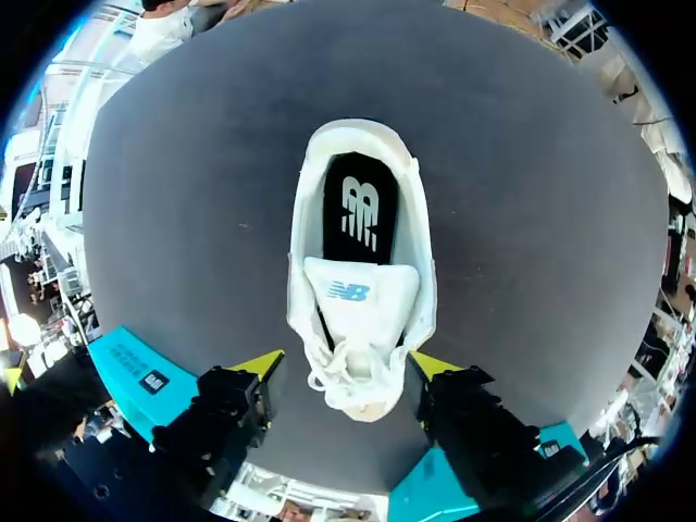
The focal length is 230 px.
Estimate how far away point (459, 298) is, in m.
0.22
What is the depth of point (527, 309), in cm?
20.9
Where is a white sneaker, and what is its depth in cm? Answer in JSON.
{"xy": [361, 285], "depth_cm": 13.1}
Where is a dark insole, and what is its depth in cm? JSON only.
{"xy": [361, 189], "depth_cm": 17.1}
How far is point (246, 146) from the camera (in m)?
0.22
